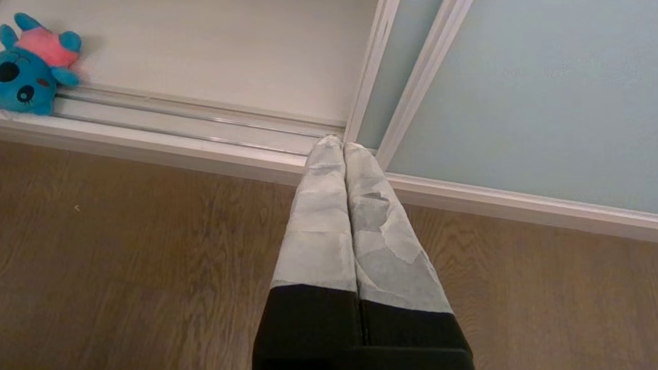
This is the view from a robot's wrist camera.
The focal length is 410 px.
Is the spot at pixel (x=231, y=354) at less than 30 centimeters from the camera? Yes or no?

No.

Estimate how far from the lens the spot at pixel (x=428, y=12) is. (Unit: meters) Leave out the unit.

0.403

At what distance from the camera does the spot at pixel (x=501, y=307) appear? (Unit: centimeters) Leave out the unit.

69.2

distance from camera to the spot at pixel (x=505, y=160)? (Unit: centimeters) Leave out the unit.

58.9

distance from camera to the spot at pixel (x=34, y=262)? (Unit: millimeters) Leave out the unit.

622

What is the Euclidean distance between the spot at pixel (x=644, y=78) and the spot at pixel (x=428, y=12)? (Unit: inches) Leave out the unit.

8.9

